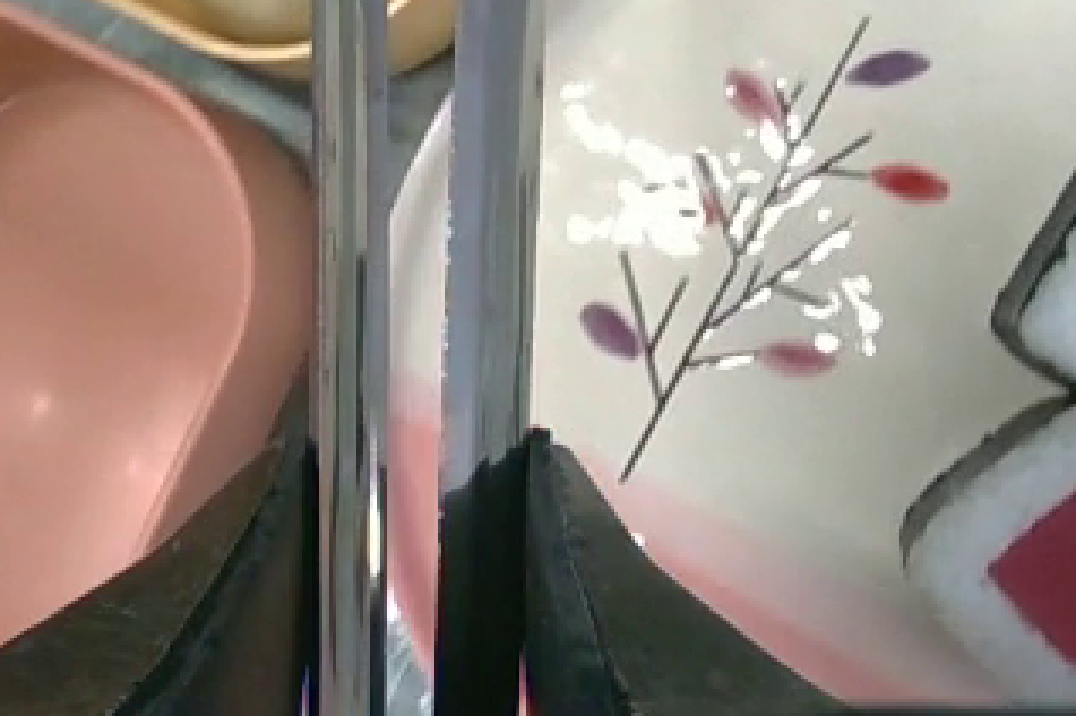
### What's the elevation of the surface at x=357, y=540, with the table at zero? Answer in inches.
4.5 inches

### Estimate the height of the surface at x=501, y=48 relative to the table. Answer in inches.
4.6 inches

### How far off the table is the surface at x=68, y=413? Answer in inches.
0.0 inches

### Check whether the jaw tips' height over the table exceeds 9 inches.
No

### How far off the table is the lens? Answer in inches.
9.8 inches

